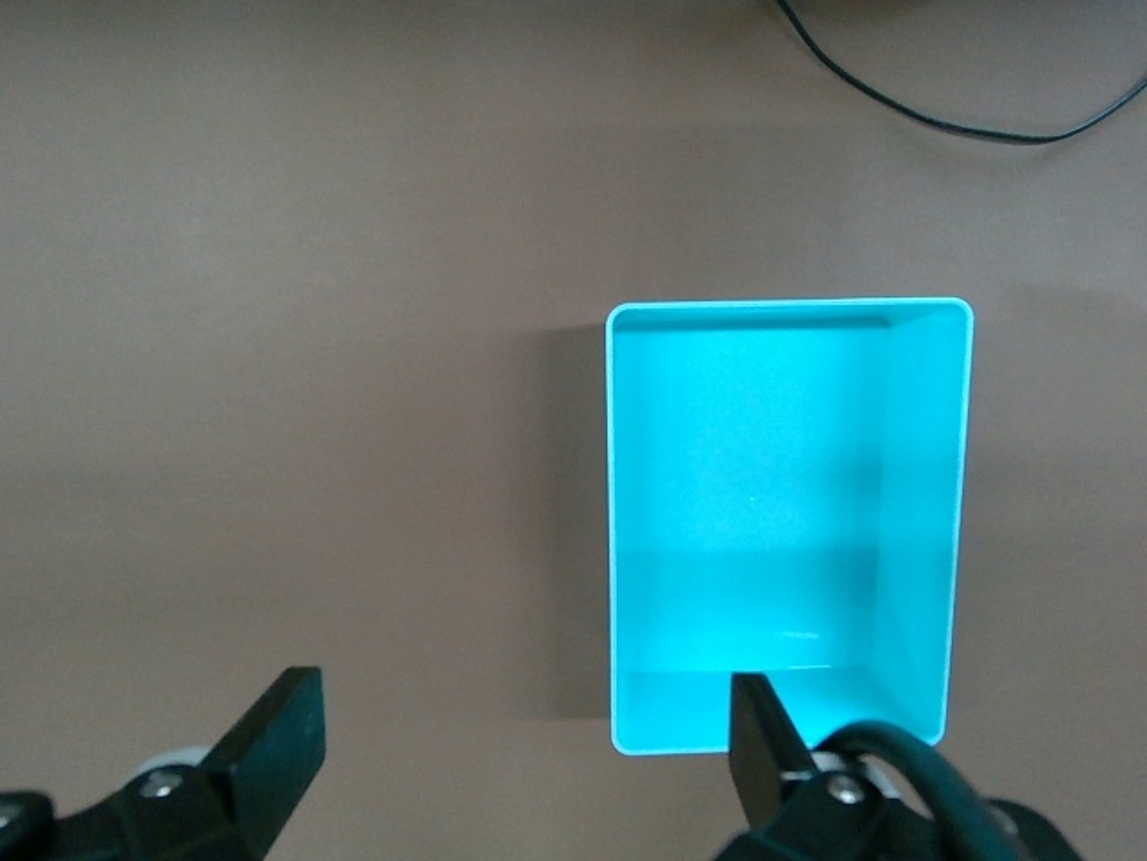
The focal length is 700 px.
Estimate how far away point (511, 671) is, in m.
0.59
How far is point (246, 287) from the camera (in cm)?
54.4
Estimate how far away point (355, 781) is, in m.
0.61
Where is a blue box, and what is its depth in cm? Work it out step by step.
Location: (785, 434)
Edges: (610, 528), (958, 523)
Span in pixels = √((958 − 610)² + (528 − 523)²) = 348 px
Actual span ≈ 25.5 cm
Depth = focal length × actual span / span in pixels = 700 × 25.5 / 348 = 51.3 cm
